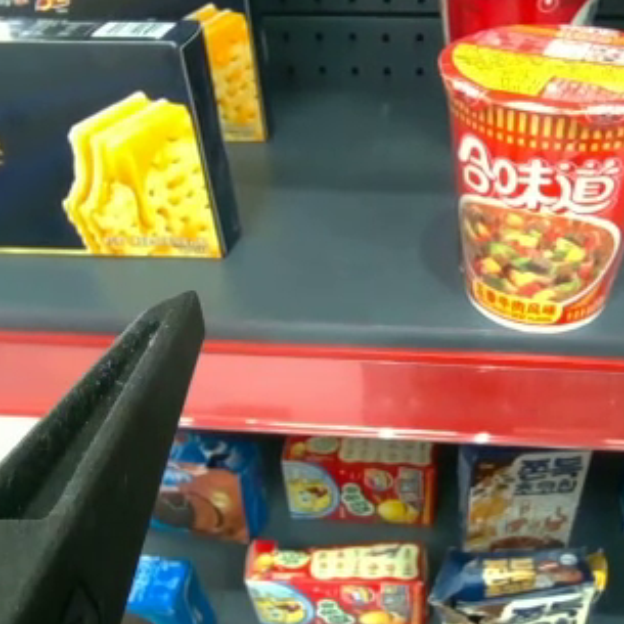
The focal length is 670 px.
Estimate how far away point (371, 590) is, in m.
0.551
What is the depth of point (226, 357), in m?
0.289
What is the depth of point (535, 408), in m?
0.291
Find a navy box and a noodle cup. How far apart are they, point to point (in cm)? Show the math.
Navy box: pixel (41, 146), depth ≈ 29.4 cm
Noodle cup: pixel (569, 174), depth ≈ 23.6 cm
Gap across the image ≈ 22.1 cm
Depth gap = 29.4 - 23.6 = 5.8 cm
Straight-line distance = √(gap across the image² + depth gap²) = √(22.1² + 5.8²) = 22.8 cm
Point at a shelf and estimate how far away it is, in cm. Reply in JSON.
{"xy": [348, 266], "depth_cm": 32.3}
